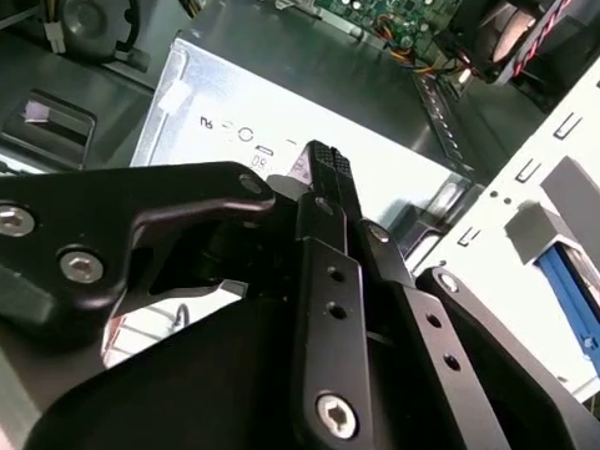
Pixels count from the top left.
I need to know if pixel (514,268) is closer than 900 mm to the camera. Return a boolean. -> True
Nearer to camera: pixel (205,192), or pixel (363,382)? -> Pixel (363,382)
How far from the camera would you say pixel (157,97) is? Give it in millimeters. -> 200 mm
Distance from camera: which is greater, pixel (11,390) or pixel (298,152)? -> Pixel (298,152)
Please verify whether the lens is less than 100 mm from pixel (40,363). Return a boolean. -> True
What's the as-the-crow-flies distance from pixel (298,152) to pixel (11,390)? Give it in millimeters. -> 162 mm
